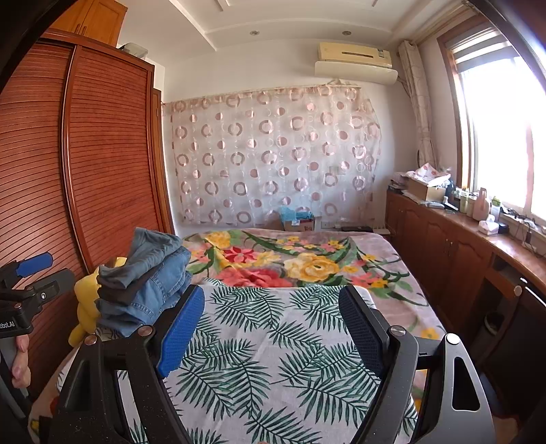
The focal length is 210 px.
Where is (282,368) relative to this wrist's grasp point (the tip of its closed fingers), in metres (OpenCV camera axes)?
(0.018, 0.197, 0.183)

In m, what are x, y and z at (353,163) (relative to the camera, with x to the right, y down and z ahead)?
(0.844, -0.712, 1.955)

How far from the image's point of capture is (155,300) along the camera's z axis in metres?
0.39

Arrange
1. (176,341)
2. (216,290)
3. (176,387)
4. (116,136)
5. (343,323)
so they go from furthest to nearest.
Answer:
(116,136), (216,290), (343,323), (176,387), (176,341)

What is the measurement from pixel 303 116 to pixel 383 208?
129.7 centimetres

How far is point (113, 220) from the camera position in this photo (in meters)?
0.91

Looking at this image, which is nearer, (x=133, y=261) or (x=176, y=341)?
(x=176, y=341)

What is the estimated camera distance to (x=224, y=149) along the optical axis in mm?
2063

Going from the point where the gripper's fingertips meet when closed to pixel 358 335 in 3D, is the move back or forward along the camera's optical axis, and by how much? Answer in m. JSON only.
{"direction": "back", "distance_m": 0.042}

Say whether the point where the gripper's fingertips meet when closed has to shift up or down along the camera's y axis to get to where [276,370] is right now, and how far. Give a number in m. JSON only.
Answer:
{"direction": "down", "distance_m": 0.199}

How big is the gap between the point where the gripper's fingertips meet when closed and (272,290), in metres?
0.42

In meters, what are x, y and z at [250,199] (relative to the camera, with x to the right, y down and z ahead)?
(-0.219, -0.360, 2.211)

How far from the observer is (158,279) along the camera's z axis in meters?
0.41

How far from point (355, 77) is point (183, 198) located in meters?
2.35

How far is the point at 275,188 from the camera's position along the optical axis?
2.15 meters

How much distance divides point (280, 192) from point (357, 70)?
155.3cm

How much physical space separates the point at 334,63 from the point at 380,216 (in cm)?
167.2

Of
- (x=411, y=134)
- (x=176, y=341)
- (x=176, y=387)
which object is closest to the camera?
(x=176, y=341)

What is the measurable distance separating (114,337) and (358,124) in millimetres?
2371

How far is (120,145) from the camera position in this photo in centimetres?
90.2

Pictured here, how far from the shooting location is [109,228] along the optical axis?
0.87 meters

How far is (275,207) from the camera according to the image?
221.3 cm

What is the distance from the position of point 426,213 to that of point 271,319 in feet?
5.10

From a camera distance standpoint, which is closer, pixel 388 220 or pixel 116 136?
pixel 116 136

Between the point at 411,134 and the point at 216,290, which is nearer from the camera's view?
the point at 216,290

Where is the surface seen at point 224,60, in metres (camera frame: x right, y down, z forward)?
(-0.524, -1.937, 1.741)

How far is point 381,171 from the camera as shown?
1.96 metres
